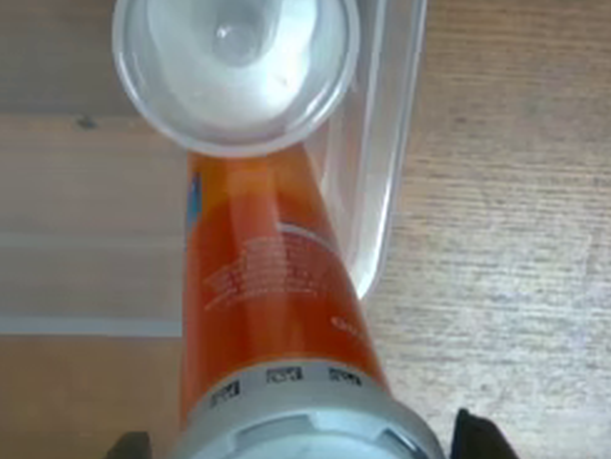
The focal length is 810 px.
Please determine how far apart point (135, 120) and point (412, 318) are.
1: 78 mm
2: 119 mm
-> 2
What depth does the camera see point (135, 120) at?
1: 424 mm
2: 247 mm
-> 2
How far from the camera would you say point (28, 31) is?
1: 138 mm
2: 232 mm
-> 2
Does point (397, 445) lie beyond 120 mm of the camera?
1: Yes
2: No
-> 2
